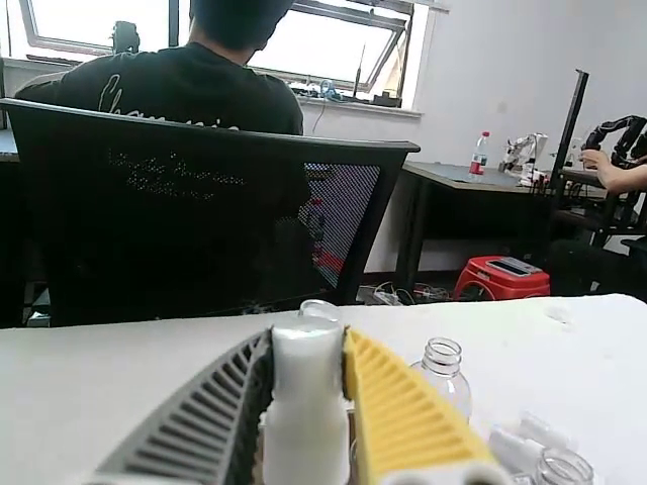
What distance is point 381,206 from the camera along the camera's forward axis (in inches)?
23.28

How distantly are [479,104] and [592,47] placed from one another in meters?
0.665

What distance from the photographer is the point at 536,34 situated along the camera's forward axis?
2227mm

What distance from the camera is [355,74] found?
2.134m

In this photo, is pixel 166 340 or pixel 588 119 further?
pixel 588 119

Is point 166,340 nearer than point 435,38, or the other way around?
point 166,340

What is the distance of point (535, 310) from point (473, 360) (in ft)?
0.489

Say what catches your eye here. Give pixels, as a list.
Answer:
- black mesh chair (182,203)

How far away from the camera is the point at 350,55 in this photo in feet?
6.886

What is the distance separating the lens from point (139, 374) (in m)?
0.310

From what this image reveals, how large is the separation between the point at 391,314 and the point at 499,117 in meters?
2.182

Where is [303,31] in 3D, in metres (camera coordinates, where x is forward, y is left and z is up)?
(2.002, 0.051, 0.894)

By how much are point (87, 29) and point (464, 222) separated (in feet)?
5.544

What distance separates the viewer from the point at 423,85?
7.097 ft

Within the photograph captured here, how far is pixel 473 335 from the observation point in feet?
1.402

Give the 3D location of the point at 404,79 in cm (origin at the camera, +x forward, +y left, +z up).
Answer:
(218.0, -42.3, 74.9)

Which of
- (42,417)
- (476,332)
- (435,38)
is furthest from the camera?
(435,38)

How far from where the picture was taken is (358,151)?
541mm
